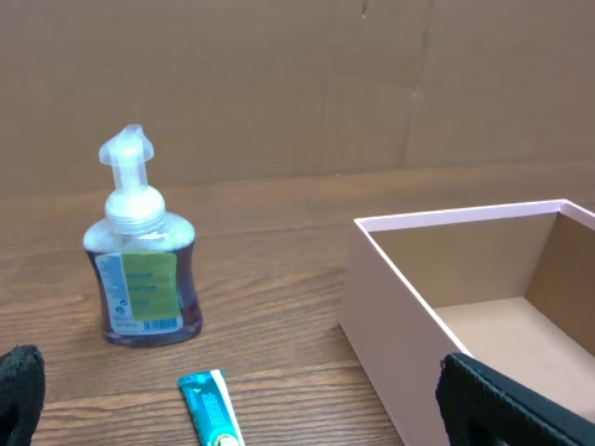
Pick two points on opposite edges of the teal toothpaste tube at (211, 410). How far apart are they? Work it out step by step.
Actual size ≈ 2.8 cm
Endpoints: (191, 417), (232, 405)
Apparent size = √((232 − 191)² + (417 − 405)²) = 43 px
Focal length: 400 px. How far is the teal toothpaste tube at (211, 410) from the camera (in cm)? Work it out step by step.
Depth = focal length × actual size ÷ apparent size = 400 × 2.8 ÷ 43 = 26.0 cm
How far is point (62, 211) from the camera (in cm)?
54.4
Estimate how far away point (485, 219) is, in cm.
32.3
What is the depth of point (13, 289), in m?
0.399
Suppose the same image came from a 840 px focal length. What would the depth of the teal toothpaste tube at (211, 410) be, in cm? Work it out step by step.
Depth = focal length × actual size ÷ apparent size = 840 × 2.8 ÷ 43 = 54.7 cm
